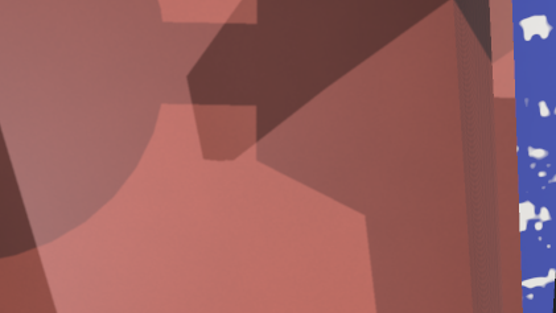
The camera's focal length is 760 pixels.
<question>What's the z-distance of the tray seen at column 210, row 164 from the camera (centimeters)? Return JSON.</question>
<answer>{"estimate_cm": 15.0}</answer>
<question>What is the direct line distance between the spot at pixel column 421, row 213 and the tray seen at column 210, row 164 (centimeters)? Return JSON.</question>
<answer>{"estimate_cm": 4.3}</answer>
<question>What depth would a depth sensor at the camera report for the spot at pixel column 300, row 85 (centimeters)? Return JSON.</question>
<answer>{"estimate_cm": 14.2}</answer>
